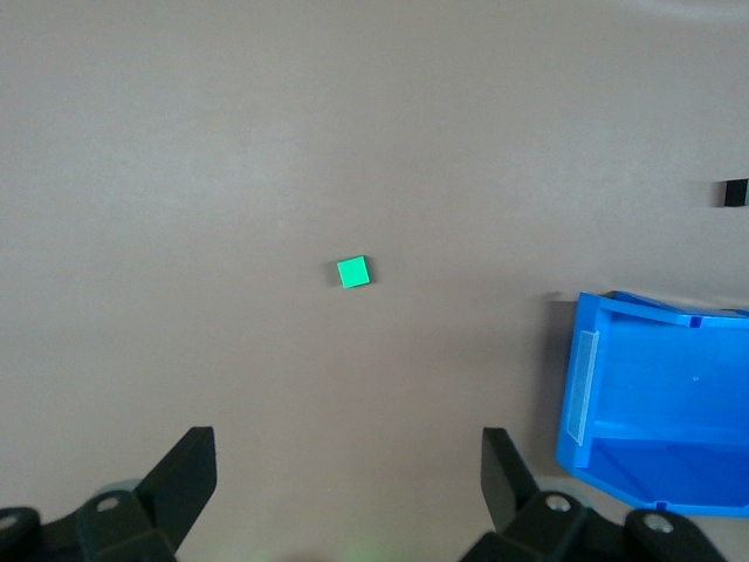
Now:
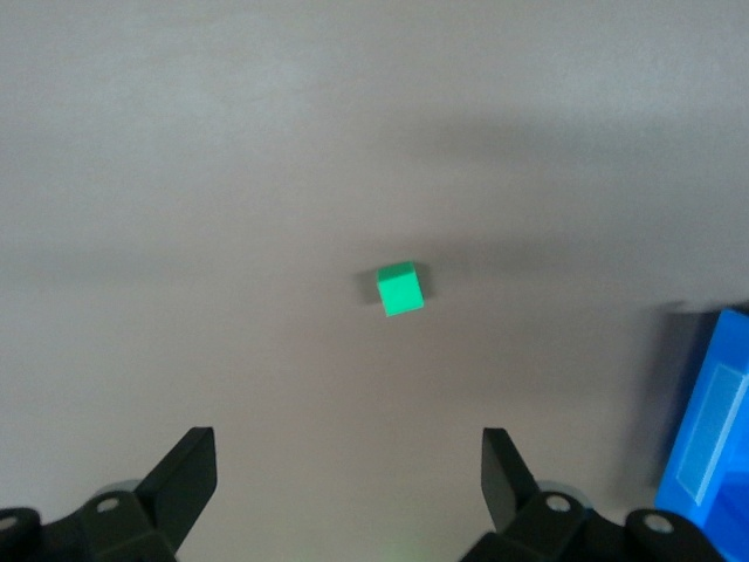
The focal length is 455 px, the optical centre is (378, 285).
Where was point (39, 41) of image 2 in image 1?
[133, 100]
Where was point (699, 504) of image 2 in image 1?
[579, 444]
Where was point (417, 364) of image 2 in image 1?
[367, 334]
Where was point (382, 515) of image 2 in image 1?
[337, 474]
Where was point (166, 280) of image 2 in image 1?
[188, 261]
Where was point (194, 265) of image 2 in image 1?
[210, 250]
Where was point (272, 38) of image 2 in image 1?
[278, 104]
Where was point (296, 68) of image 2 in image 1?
[292, 122]
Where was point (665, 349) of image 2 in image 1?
[550, 328]
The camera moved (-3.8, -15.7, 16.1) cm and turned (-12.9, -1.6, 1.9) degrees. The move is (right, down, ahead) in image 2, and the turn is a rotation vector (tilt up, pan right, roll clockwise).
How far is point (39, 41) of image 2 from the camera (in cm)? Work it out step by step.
In image 1: (133, 100)
Lens distortion: small
Corrected for the turn = (133, 100) rotated by (12.9, 1.6, -1.9) degrees = (111, -20)
Shift in x = 111 - 39 = 72 px
Pixels from centre = 111 - 378 = -267 px
Depth = (focal length * move right - pixels from centre * move ahead) / shift = (455 * (-3.8) - (-267) * 16.1) / 72 = (-1729 - (-4298.7)) / 72 = 2569.7 / 72 = 35.7 cm
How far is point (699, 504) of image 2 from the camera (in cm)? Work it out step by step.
In image 1: (579, 444)
Lens distortion: small
Corrected for the turn = (579, 444) rotated by (12.9, 1.6, -1.9) degrees = (587, 330)
Shift in y = 330 - 504 = -174 px
Pixels from centre = 330 - 285 = 45 px
Depth = (focal length * move down - pixels from centre * move ahead) / shift = (455 * (-15.7) - 45 * 16.1) / (-174) = (-7143.5 - 724.5) / (-174) = -7868 / (-174) = 45.2 cm
